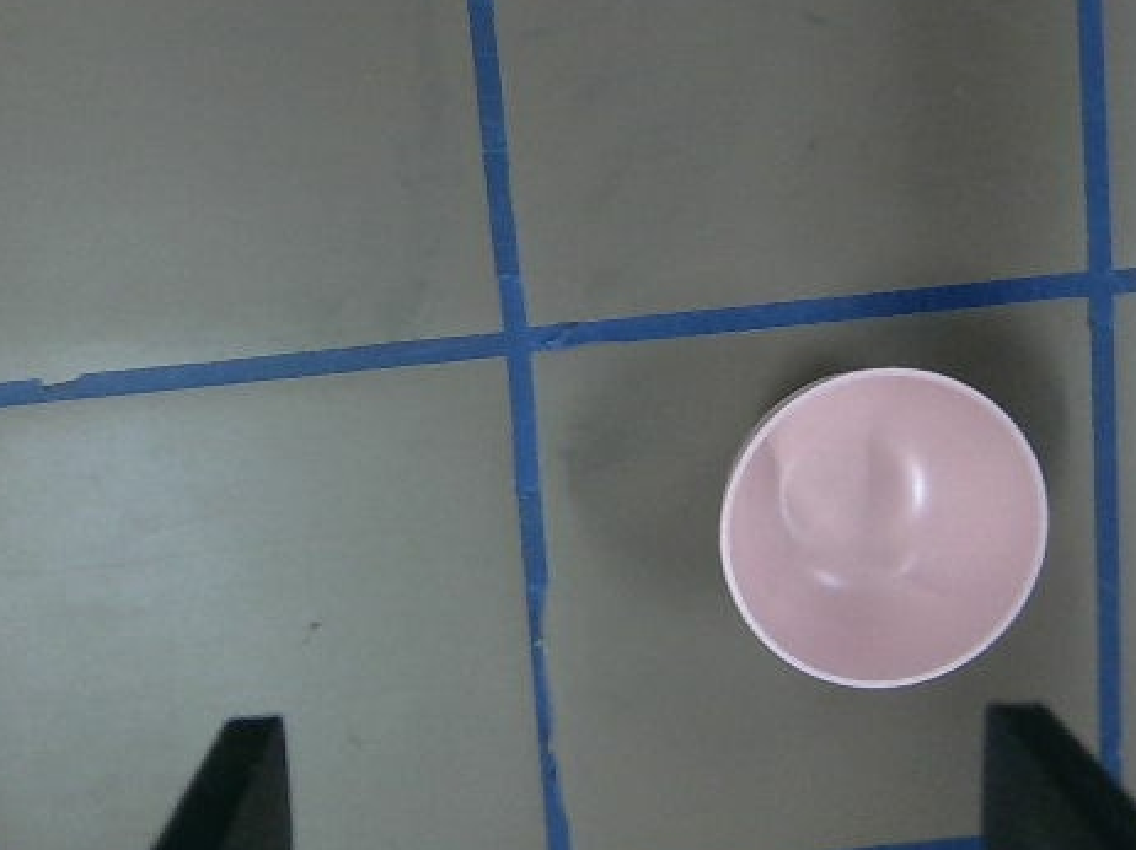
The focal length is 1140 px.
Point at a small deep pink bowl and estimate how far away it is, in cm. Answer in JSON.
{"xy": [886, 495], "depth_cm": 46.8}
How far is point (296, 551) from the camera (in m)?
0.465
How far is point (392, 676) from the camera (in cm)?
47.2
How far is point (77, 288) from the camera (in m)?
0.452
